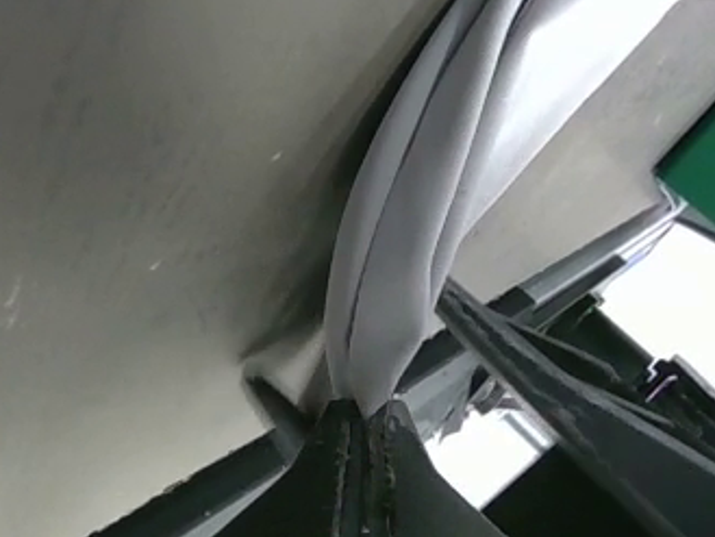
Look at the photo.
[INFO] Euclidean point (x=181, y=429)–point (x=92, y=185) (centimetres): 9.6
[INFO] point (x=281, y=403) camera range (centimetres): 17.0
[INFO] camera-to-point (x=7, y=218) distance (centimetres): 8.8
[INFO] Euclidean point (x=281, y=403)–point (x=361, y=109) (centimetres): 6.6
